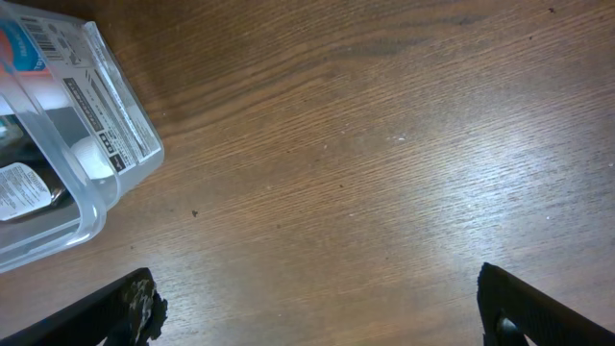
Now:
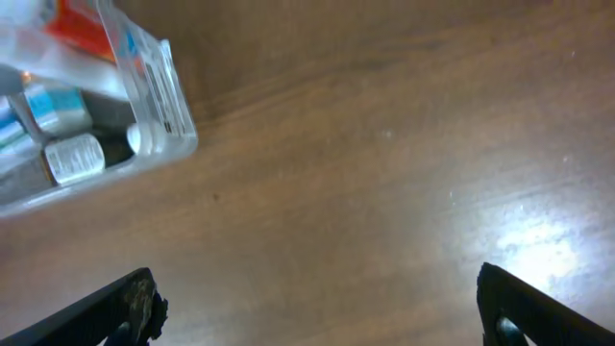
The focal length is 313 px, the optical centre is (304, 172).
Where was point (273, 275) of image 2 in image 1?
[268, 288]
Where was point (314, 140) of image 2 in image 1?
[308, 147]
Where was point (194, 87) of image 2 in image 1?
[146, 82]
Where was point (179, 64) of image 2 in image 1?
[117, 51]
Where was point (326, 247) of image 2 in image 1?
[325, 261]
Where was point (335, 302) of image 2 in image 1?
[336, 310]
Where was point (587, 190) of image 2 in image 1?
out of view
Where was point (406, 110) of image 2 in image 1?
[425, 107]
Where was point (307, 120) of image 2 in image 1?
[298, 122]
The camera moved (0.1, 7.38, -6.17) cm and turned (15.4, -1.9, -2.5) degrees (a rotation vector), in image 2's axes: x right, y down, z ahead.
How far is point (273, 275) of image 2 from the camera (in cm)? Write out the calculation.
Same point in image 1: (268, 288)
Lens distortion: small
Corrected for the turn = (268, 288) rotated by (-15.4, 1.9, 2.5) degrees = (266, 395)
Parallax in y = 395 - 275 = 120 px
Pixels from centre = 395 - 172 = 223 px
Depth = (focal length · move down - pixels from centre · move ahead) / parallax = (313 · 7.38 - 223 · (-6.17)) / 120 = (2309.94 - (-1375.91)) / 120 = 3685.85 / 120 = 30.7 cm
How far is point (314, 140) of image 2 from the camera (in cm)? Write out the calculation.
Same point in image 1: (308, 147)
Lens distortion: small
Corrected for the turn = (308, 147) rotated by (-15.4, 1.9, 2.5) degrees = (318, 232)
Parallax in y = 232 - 140 = 92 px
Pixels from centre = 232 - 172 = 60 px
Depth = (focal length · move down - pixels from centre · move ahead) / parallax = (313 · 7.38 - 60 · (-6.17)) / 92 = (2309.94 - (-370.2)) / 92 = 2680.14 / 92 = 29.1 cm
